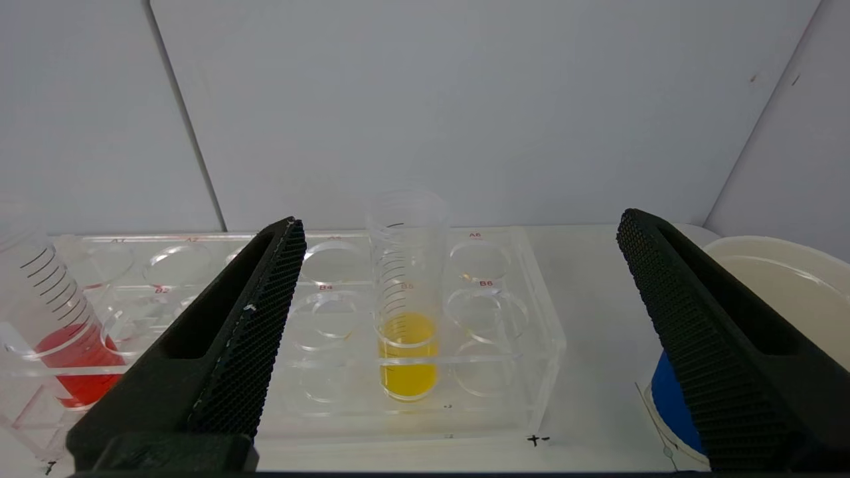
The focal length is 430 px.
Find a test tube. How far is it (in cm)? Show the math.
Location: (414, 320)
Endpoints: (376, 295), (441, 295)
Apparent size = 441 - 376 = 65 px
True size ~ 3.1 cm
Distance = focal length * true size / apparent size = 430 * 3.1 / 65 = 20.5 cm
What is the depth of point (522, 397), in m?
0.22
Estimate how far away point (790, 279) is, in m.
0.19
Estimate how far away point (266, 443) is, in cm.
21.0
